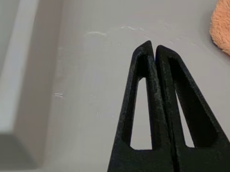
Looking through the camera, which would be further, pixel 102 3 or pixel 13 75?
pixel 102 3

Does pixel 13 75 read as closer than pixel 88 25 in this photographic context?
Yes

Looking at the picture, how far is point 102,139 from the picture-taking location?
0.230 meters

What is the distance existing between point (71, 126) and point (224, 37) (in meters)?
0.146

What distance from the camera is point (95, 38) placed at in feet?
0.903

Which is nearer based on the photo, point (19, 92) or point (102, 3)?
point (19, 92)

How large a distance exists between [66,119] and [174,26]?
12.7cm

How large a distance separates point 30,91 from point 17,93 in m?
0.015

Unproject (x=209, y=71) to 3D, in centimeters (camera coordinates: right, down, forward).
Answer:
(8.0, -1.2, 25.1)

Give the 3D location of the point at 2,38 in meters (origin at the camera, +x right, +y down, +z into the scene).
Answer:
(-0.111, -0.048, 0.306)

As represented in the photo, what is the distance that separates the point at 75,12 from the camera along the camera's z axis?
0.955 ft

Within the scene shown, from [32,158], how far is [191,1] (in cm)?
19.9

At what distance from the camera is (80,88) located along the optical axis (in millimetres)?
252

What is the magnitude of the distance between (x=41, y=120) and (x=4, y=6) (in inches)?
6.27

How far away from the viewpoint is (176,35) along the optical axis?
0.270m

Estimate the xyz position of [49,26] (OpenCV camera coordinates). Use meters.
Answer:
(-0.055, -0.051, 0.259)

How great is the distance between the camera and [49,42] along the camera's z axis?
10.10 inches

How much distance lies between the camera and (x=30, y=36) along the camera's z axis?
22.4cm

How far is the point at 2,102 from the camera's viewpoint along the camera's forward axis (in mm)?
196

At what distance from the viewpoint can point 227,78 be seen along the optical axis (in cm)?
24.7

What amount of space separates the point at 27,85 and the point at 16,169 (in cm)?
6.1
